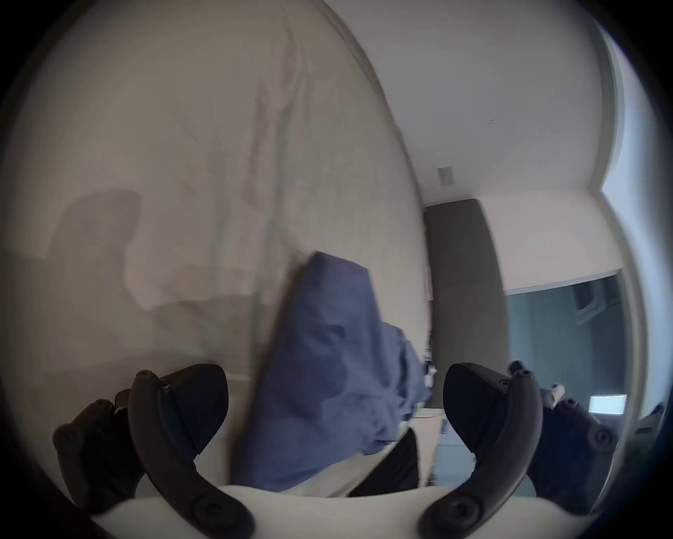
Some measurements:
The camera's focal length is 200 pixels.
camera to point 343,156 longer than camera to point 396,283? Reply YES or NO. NO
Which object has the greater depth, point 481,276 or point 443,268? Point 443,268
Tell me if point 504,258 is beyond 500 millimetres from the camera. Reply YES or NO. YES
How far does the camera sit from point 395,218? 651 millimetres
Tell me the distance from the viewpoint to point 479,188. 1394 millimetres
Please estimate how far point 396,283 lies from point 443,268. 978 millimetres
